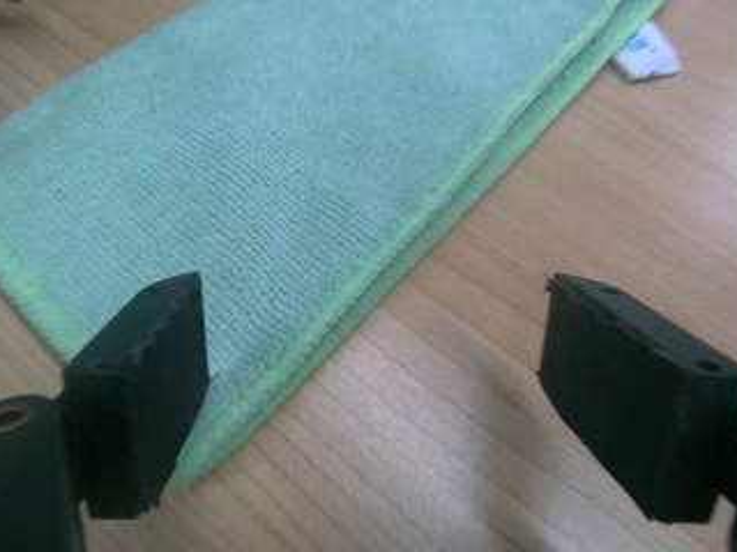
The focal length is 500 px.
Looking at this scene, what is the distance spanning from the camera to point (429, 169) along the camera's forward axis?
146 millimetres

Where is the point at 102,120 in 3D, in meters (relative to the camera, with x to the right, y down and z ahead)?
(-0.084, -0.049, 0.151)

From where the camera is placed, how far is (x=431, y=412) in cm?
11.4

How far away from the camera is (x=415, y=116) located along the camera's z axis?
0.515 ft

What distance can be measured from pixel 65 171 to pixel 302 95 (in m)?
0.076

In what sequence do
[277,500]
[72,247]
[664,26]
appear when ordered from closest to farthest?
[277,500]
[72,247]
[664,26]

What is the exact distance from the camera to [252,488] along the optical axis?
0.338 feet

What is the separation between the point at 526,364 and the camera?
0.121 metres

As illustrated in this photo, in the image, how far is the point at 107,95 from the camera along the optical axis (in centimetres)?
15.7

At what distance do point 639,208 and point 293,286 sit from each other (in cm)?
10.1

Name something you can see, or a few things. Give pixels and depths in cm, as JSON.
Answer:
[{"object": "small white tag", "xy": [646, 54], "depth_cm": 18.3}]

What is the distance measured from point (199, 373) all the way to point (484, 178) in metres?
0.102

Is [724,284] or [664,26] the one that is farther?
[664,26]

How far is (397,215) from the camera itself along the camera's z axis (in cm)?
13.7

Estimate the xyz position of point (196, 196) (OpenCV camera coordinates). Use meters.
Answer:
(-0.048, -0.022, 0.138)

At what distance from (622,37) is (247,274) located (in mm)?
159

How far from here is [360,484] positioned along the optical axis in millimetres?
105
